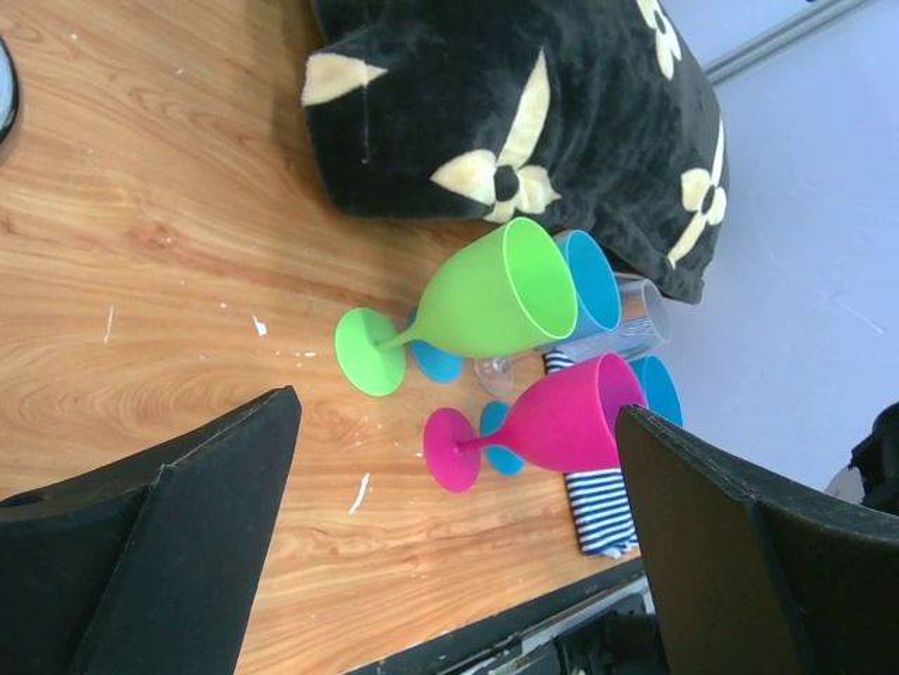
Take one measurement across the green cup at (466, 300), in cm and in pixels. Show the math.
Physical size ~ 18.4 cm
Edges: (336, 342), (567, 269)
Apparent size = sqrt((567 - 336)**2 + (342 - 269)**2) = 242 px
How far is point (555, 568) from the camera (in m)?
0.56
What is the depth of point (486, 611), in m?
0.46
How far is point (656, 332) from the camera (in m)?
0.46
